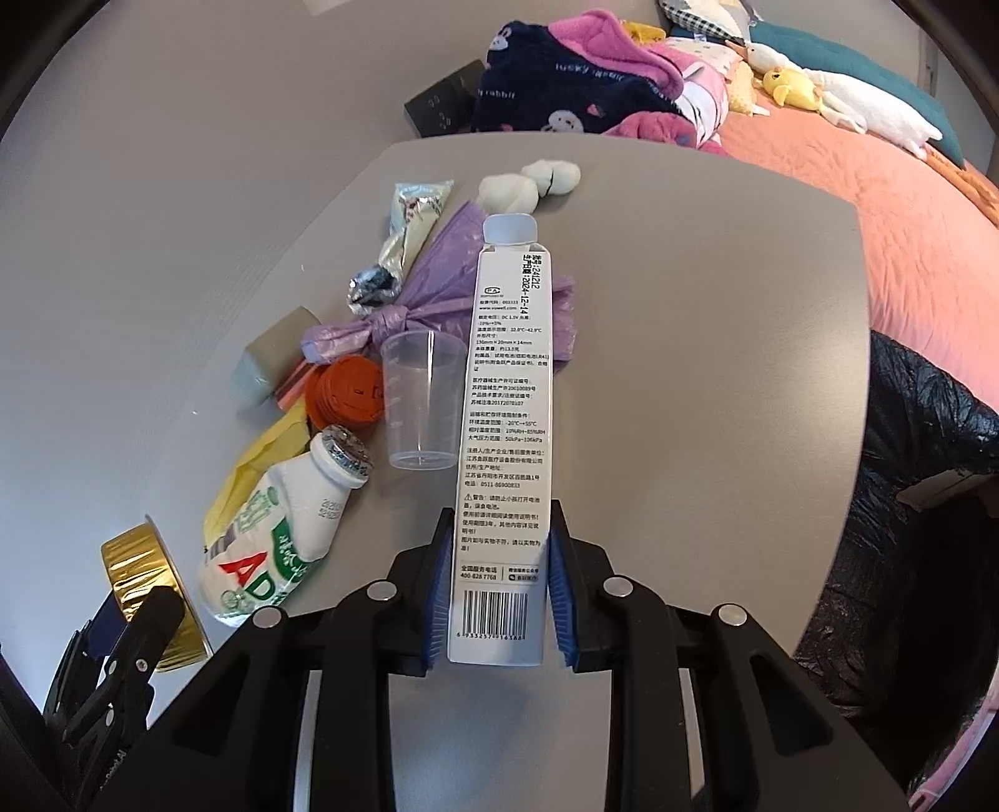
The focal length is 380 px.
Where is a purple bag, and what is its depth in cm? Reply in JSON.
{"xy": [438, 294], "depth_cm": 20.7}
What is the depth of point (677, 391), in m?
0.16
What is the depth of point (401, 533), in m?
0.18
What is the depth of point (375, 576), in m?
0.17
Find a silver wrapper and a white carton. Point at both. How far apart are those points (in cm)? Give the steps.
Silver wrapper: pixel (418, 204), depth: about 24.7 cm
White carton: pixel (504, 466), depth: about 10.8 cm
Difference across the image: about 18.4 cm
Depth difference = 24.7 - 10.8 = 13.9 cm
Straight-line distance = sqrt(difference across the image^2 + depth difference^2) = sqrt(18.4^2 + 13.9^2) = 23.1 cm
